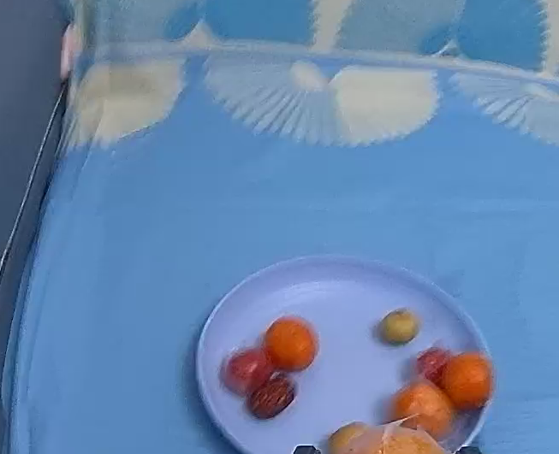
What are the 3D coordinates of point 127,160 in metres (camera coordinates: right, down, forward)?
(-0.155, -0.069, 0.631)

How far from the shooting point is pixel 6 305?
445mm

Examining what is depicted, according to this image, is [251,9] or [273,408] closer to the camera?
[273,408]

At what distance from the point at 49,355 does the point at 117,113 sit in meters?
0.345

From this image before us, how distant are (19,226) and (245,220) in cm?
19.9

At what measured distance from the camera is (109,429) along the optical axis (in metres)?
0.392

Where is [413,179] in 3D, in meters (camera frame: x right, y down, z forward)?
(0.132, -0.048, 0.621)

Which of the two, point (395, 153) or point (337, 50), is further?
point (337, 50)

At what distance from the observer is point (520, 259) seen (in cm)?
53.6

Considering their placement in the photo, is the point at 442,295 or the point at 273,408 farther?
the point at 442,295

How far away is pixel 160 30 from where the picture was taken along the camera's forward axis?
707 mm

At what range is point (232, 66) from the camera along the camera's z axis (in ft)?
2.420

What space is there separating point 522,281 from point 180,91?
0.434m

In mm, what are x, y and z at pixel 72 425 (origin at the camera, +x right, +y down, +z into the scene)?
(-140, 125, 390)

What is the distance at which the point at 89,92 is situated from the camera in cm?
70.0

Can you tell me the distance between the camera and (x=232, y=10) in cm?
71.3

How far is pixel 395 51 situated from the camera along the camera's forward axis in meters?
0.760

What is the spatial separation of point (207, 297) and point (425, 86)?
0.410 metres

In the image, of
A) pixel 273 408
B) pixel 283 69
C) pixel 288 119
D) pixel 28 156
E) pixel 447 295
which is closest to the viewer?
pixel 273 408

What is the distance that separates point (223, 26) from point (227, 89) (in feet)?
0.249

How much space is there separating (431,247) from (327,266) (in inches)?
4.37

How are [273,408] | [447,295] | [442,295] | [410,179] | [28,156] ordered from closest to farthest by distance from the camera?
[273,408] < [442,295] < [447,295] < [28,156] < [410,179]

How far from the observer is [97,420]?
39.6 centimetres
